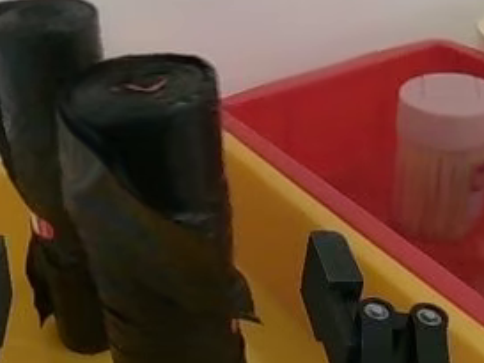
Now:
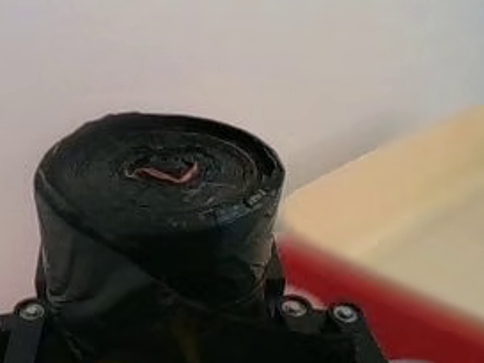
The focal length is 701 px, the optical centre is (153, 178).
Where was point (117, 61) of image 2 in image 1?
out of view
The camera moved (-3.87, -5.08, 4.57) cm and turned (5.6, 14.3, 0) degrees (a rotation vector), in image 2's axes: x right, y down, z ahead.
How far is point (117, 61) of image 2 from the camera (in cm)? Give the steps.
Same point in image 1: out of view, so can't triangulate
Depth ~ 40.2 cm
